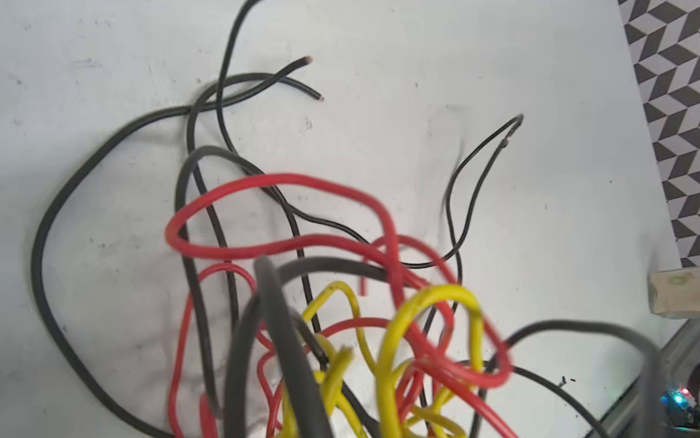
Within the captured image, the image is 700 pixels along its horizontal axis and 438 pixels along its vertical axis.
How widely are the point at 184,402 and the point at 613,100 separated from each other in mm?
528

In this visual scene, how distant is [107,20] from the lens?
0.167 metres

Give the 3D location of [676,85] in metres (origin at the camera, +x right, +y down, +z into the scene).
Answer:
(0.411, -0.154, 0.590)

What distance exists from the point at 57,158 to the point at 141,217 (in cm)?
3.4

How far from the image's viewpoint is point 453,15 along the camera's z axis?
0.342 m

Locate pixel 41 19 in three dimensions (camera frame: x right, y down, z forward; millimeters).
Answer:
(-115, -69, 150)

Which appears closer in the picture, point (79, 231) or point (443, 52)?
point (79, 231)

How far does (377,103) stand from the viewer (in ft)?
0.867

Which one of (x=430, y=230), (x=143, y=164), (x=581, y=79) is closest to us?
(x=143, y=164)

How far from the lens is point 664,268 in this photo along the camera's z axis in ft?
1.656

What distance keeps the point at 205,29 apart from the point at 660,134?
627mm

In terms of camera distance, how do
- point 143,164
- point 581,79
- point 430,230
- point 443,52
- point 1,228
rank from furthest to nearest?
point 581,79, point 443,52, point 430,230, point 143,164, point 1,228

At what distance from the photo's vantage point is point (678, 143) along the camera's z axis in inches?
23.29

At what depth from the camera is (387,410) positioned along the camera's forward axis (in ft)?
0.209

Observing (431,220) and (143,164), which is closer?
(143,164)

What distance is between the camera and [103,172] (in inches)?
5.93

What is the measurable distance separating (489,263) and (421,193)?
0.245ft

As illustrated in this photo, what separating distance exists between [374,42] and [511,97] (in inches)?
5.96

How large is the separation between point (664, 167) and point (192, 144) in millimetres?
647

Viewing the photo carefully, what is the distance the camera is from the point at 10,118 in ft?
0.441

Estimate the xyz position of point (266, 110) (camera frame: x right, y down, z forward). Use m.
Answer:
(-0.042, -0.049, 0.208)

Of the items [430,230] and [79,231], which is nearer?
[79,231]

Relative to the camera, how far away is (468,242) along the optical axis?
11.46 inches
